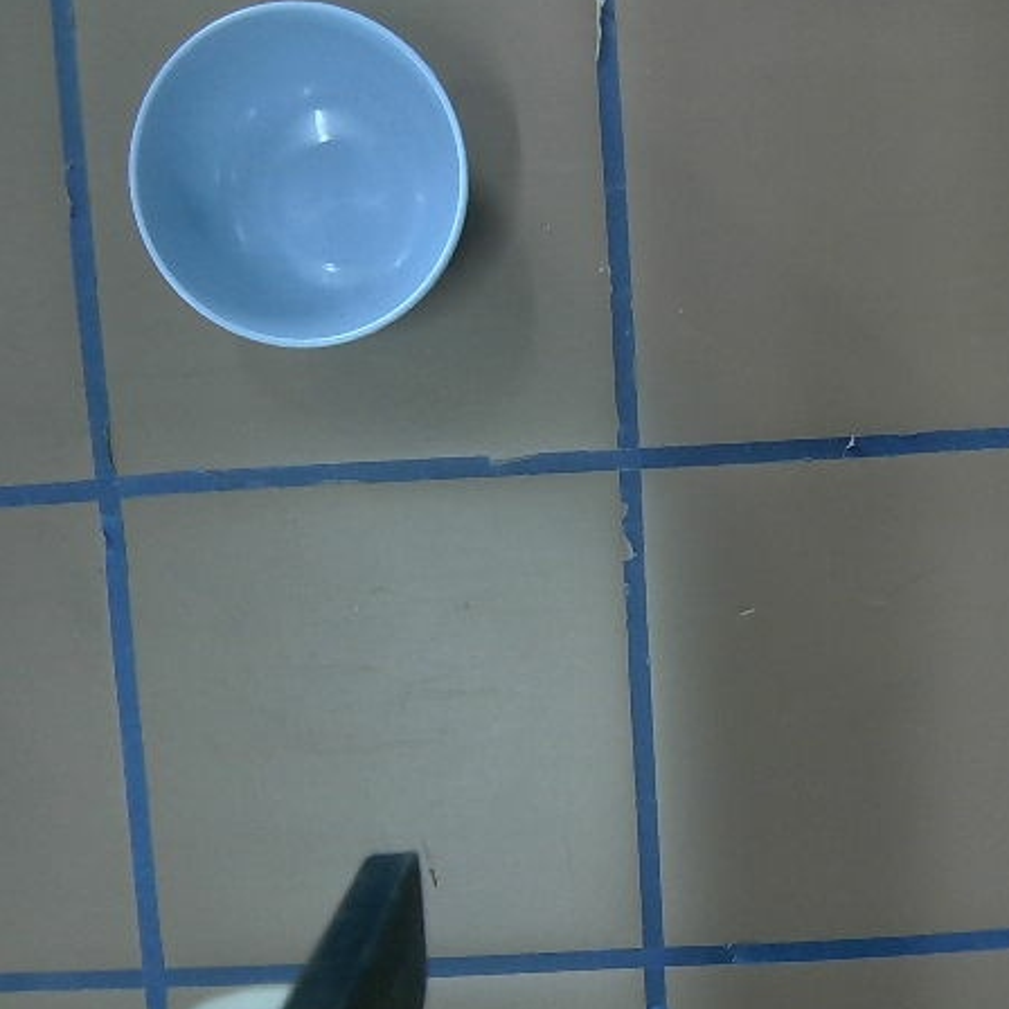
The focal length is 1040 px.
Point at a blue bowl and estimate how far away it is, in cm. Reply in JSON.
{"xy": [298, 154], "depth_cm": 45.6}
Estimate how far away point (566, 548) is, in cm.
48.4
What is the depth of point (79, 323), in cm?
47.6
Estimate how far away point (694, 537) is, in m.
0.48
